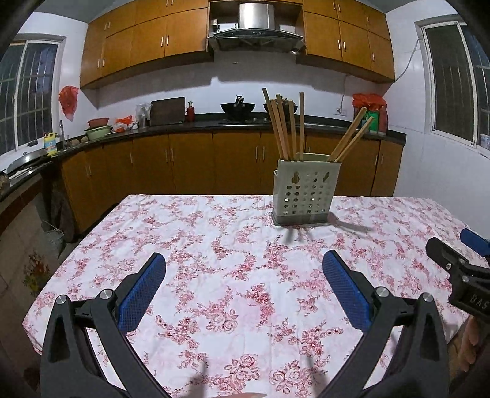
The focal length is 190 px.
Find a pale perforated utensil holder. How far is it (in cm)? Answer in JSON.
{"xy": [303, 185], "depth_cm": 36.1}
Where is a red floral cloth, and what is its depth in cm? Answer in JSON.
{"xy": [245, 313], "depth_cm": 21.1}
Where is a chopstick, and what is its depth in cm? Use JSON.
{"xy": [346, 137], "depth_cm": 30.5}
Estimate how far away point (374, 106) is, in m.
1.55
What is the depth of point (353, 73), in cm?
157.3
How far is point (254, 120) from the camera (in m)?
1.56
